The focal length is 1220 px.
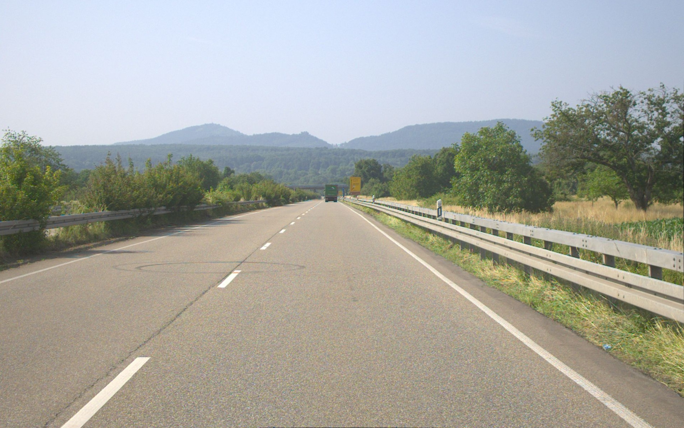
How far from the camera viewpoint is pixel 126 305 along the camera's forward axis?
52.8 feet

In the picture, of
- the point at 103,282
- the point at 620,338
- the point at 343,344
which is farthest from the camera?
the point at 103,282

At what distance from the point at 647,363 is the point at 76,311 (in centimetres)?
734

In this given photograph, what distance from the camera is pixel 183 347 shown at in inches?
462

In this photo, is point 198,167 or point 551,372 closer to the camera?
point 551,372

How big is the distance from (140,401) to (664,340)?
5.46m

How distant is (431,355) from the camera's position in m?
11.4

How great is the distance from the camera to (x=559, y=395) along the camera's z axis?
9.27 meters

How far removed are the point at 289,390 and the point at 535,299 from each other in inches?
316

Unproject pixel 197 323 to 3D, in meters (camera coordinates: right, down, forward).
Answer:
(-1.62, 1.29, 13.94)

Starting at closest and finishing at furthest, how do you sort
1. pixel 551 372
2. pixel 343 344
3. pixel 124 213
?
pixel 551 372 < pixel 343 344 < pixel 124 213

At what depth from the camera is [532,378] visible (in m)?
10.1

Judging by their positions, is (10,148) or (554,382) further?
(10,148)

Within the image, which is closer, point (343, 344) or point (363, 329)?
point (343, 344)

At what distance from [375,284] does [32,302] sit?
5526 millimetres

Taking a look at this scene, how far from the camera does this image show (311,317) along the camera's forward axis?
576 inches

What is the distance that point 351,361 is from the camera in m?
11.0

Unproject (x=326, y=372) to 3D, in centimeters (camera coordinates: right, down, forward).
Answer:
(-11, 136, 1028)

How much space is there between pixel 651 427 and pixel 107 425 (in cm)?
355

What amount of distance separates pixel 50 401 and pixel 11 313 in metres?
6.57

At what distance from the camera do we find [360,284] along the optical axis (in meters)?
19.7

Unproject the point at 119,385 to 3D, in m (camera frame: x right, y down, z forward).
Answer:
(-1.72, 1.37, 9.55)

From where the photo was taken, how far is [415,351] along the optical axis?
11.6 metres
